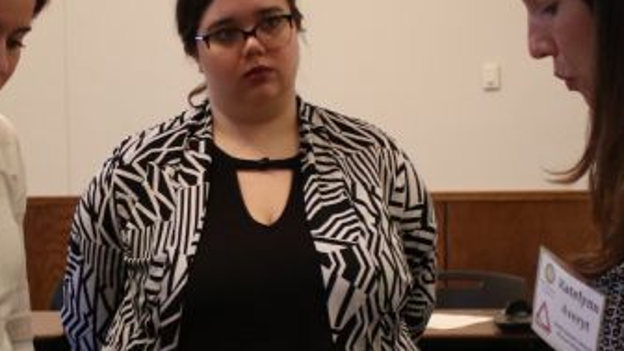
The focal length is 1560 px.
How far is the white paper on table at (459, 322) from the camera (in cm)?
433.2
